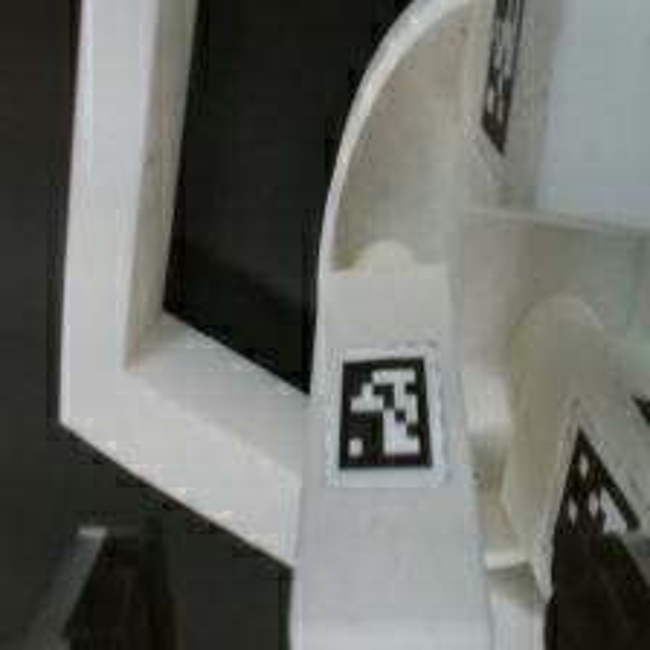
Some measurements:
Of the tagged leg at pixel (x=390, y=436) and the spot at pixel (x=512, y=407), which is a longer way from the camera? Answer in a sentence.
Of the two, the tagged leg at pixel (x=390, y=436) and the spot at pixel (x=512, y=407), the farther is the spot at pixel (x=512, y=407).
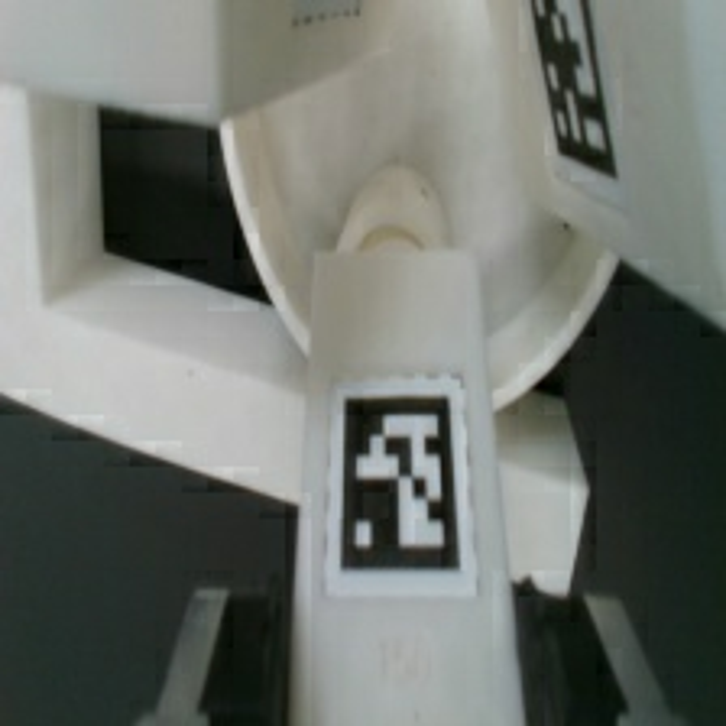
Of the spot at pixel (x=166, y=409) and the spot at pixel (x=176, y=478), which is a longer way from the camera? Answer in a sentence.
Of the two, the spot at pixel (x=166, y=409) and the spot at pixel (x=176, y=478), the farther is the spot at pixel (x=176, y=478).
